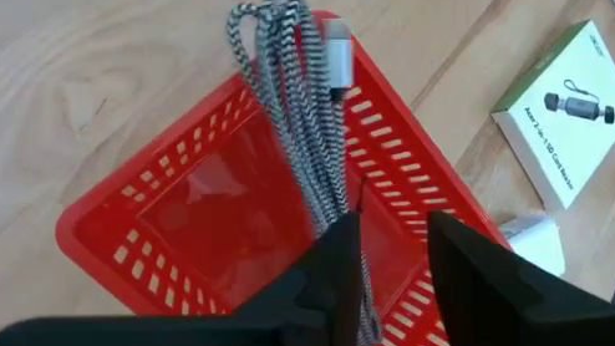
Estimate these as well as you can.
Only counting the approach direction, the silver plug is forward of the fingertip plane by 4.4 cm.
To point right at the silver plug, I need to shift 1.5 cm left and 4.1 cm up.
